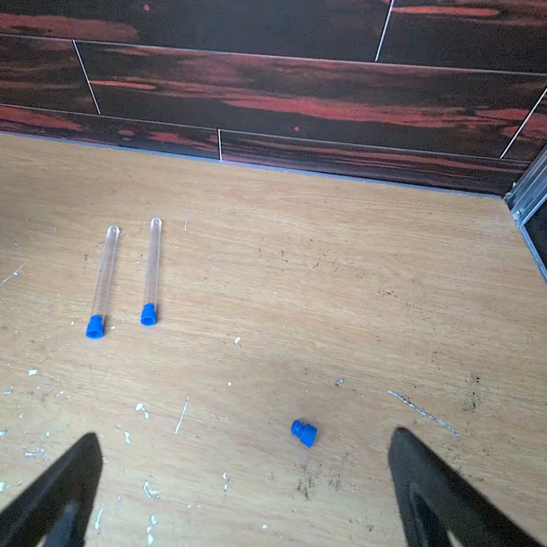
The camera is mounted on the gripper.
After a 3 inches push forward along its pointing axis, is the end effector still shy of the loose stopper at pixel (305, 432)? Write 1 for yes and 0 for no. 1
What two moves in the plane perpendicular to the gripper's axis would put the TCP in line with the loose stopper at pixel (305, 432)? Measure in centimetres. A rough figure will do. Right 6 centimetres, down 15 centimetres.
